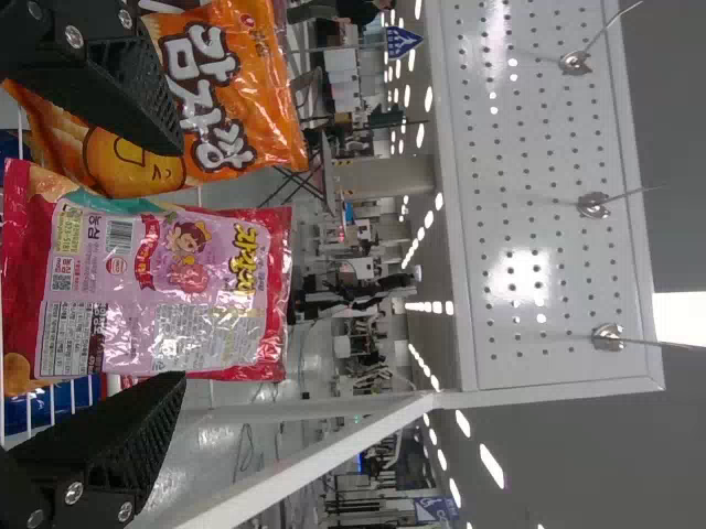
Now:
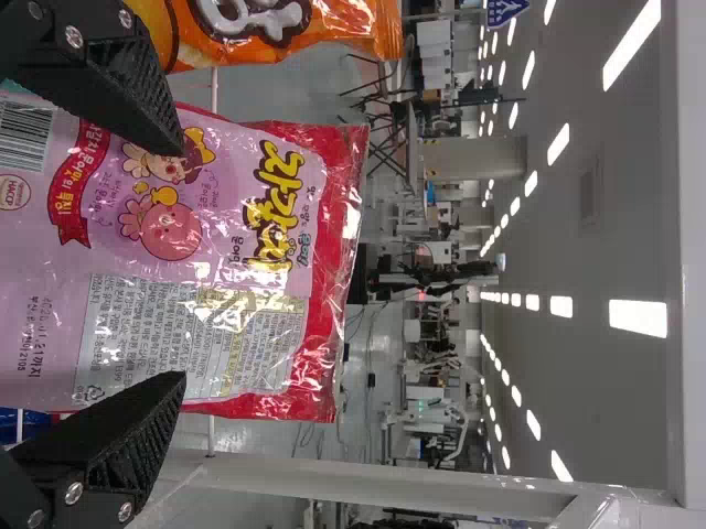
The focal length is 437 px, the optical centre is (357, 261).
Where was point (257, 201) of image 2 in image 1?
[235, 257]
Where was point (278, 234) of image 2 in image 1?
[247, 274]
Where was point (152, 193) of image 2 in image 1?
[182, 259]
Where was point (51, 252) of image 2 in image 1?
[136, 294]
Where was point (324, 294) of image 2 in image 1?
[274, 306]
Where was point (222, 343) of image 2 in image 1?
[222, 336]
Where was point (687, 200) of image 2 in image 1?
[451, 243]
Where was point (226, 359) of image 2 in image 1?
[224, 345]
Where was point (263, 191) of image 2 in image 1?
[237, 252]
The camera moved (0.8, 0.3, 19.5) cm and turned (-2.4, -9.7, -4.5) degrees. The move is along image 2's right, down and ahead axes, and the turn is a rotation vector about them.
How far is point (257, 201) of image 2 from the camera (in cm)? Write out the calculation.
In image 1: (235, 257)
Lens distortion: small
With the camera's turn undone = (235, 257) rotated by (2.4, 9.7, 4.5) degrees = (313, 233)
Disparity in x = 313 - 257 = 56 px
Pixels from centre = 313 - 357 = -44 px
Depth = (focal length * move right - pixels from centre * move ahead) / disparity = (437 * 0.8 - (-44) * 19.5) / 56 = (349.6 - (-858)) / 56 = 1207.6 / 56 = 21.6 cm
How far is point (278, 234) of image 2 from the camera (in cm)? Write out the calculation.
In image 1: (247, 274)
Lens distortion: small
With the camera's turn undone = (247, 274) rotated by (2.4, 9.7, 4.5) degrees = (323, 250)
Disparity in x = 323 - 278 = 45 px
Pixels from centre = 323 - 357 = -34 px
Depth = (focal length * move right - pixels from centre * move ahead) / disparity = (437 * 0.8 - (-34) * 19.5) / 45 = (349.6 - (-663)) / 45 = 1012.6 / 45 = 22.5 cm
